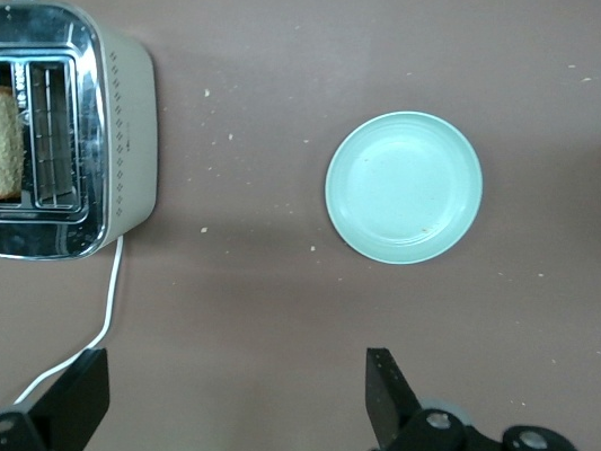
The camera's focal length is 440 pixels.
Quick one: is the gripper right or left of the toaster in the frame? right
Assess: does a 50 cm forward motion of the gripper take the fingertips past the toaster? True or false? true
